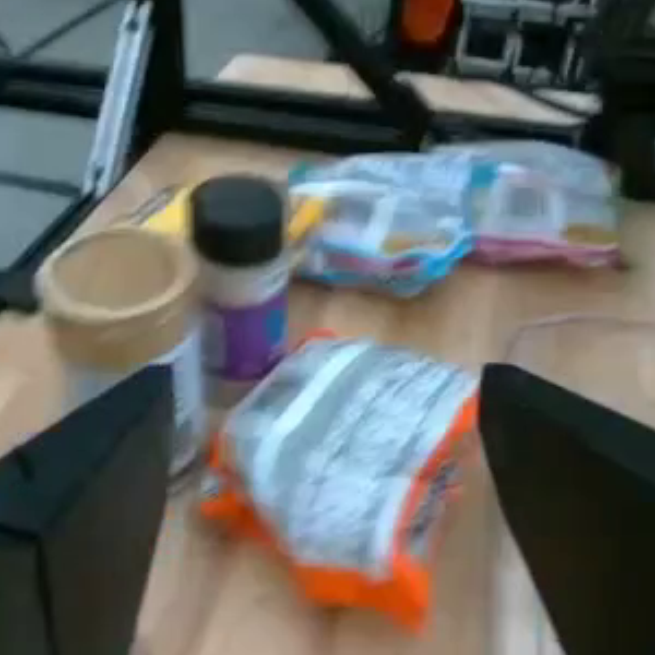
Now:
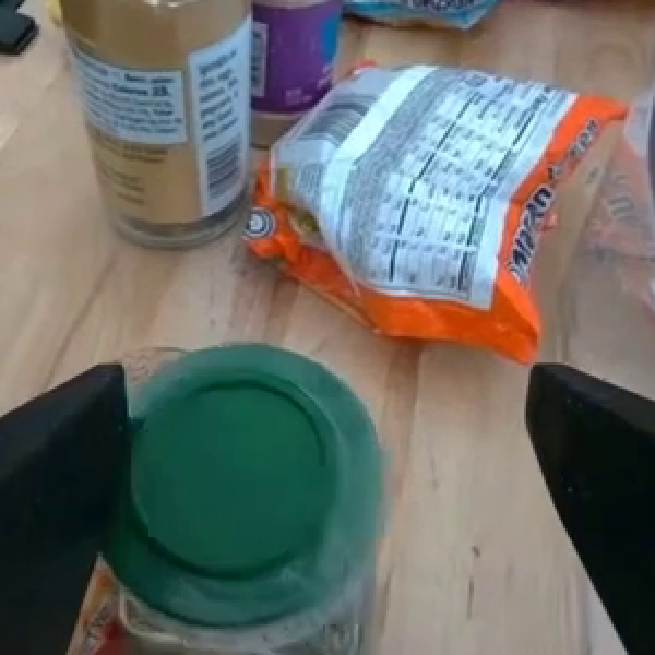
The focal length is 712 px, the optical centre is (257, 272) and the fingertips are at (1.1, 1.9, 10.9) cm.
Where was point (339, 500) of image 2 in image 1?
out of view
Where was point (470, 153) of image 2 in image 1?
[381, 434]
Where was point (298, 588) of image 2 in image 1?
out of view
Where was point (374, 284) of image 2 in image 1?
[291, 555]
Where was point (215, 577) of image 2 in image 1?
out of view
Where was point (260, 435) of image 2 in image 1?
out of view
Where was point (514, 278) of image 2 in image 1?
[410, 551]
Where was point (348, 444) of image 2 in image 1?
out of view
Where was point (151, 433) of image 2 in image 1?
out of view
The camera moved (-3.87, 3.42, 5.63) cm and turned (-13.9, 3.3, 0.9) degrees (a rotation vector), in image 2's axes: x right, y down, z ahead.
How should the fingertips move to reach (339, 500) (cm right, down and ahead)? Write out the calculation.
Match in image 1: out of view, so can't triangulate
Depth ≈ 9.9 cm
Right of the camera = (x - centre x) · depth / focal length = (339 - 257) · 9.9 / 712 = 1.1 cm
Down from the camera = (y - centre y) · depth / focal length = (500 - 272) · 9.9 / 712 = 3.2 cm
Offset = (right, down, depth) - fingertips = (1.1, 3.2, 9.9) - (1.1, 1.9, 10.9) = (0.0, 1.3, -1.0) cm
Between the fingers? yes
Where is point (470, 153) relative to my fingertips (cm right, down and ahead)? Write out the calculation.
Match in image 1: (381, 434)
Lens distortion: small
Corrected for the turn = (381, 434) rotated by (13.9, -3.3, -0.9) degrees = (338, 256)
Shift in x = 338 - 470 = -132 px
Pixels from centre = 338 - 257 = 81 px
Depth = (focal length · move right - pixels from centre · move ahead) / shift = (712 · (-3.87) - 81 · 5.63) / (-132) = (-2755.44 - 456.03) / (-132) = -3211.47 / (-132) = 24.3 cm
Right of the camera = (x - centre x) · depth / focal length = (470 - 257) · 24.3 / 712 = 7.3 cm
Down from the camera = (y - centre y) · depth / focal length = (153 - 272) · 24.3 / 712 = -4.1 cm
Offset = (right, down, depth) - fingertips = (7.3, -4.1, 24.3) - (1.1, 1.9, 10.9) = (6.2, -6.0, 13.4) cm
Between the fingers? no
